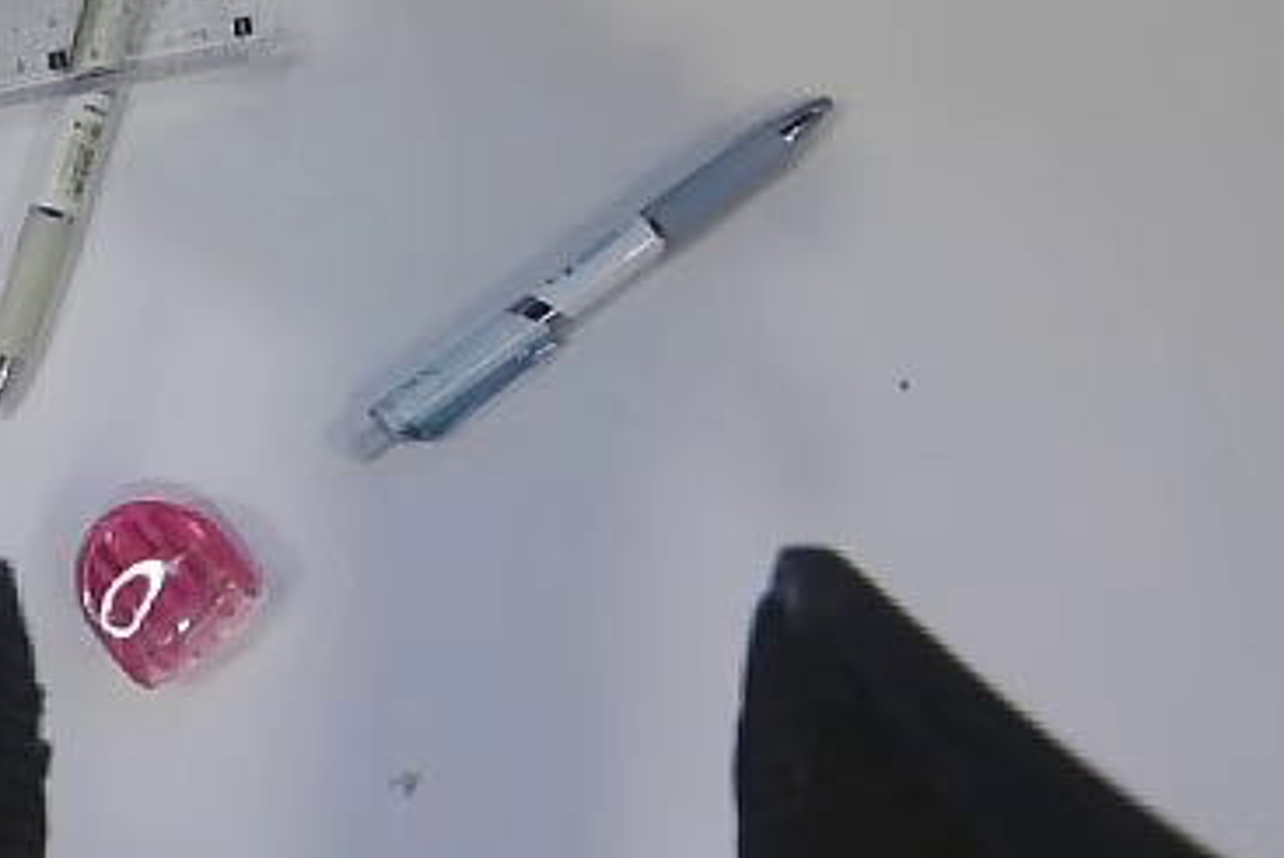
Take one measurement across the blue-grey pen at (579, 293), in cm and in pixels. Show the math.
True span ≈ 14.4 cm
Edge pixels: (359, 454), (829, 113)
Span in the image = √((829 - 359)² + (454 - 113)²) = 581 px
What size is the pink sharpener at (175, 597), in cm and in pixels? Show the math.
True span ≈ 4.2 cm
Edge pixels: (110, 511), (215, 651)
Span in the image = √((215 - 110)² + (651 - 511)²) = 175 px
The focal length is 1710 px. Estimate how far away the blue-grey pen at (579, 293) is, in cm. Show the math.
Depth = focal length × true span / span in the image = 1710 × 14.4 / 581 = 42.4 cm
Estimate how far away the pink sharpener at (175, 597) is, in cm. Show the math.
Depth = focal length × true span / span in the image = 1710 × 4.2 / 175 = 41.0 cm
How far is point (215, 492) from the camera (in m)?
0.431
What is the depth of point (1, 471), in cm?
43.9
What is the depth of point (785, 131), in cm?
42.6
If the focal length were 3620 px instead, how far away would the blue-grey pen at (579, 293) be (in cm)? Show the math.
Depth = focal length × true span / span in the image = 3620 × 14.4 / 581 = 89.7 cm
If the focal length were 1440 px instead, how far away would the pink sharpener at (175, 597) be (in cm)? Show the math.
Depth = focal length × true span / span in the image = 1440 × 4.2 / 175 = 34.6 cm
